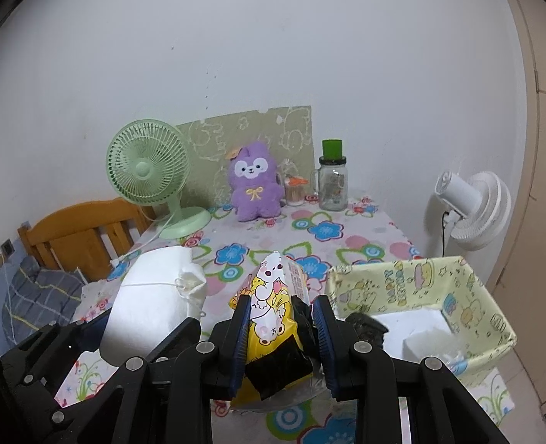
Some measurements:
How far into the scene is the surface at x=269, y=89, counting from the camera? Measure in millimetres. A rough figure will do. Return JSON.
Answer: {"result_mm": 608}
What's the distance from my viewpoint to the surface at x=282, y=216? Measure in millimetres. A rough figure will do. Return JSON.
Answer: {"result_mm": 631}
Of the surface at x=114, y=232 and the surface at x=430, y=295, which has the smaller depth? Return JSON.
Answer: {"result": "surface at x=430, y=295"}
When you look at this picture and think about how far things are from the camera, which would you say is nearer, the surface at x=258, y=210 or the surface at x=451, y=274? Return JSON.
Answer: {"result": "surface at x=451, y=274"}
